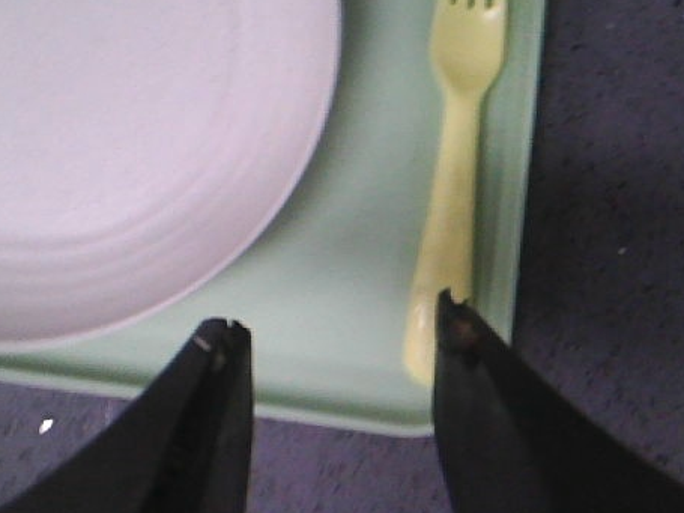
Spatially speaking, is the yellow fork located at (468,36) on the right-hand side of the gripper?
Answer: yep
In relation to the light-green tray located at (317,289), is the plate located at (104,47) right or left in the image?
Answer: left
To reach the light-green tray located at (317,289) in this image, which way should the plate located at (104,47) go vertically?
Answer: down
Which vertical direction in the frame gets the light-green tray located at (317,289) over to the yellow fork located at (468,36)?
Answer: up
